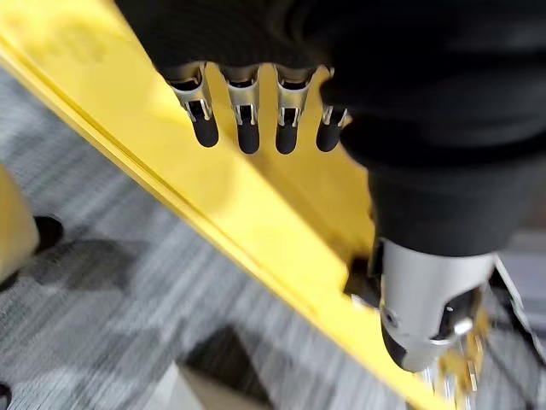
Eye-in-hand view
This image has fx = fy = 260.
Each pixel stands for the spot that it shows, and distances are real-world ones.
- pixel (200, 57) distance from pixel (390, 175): 64 mm
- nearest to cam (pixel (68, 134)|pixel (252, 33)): Pixel (252, 33)
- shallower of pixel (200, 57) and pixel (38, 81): Pixel (200, 57)
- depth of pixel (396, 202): 66 mm
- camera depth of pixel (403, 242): 74 mm
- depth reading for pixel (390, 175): 60 mm
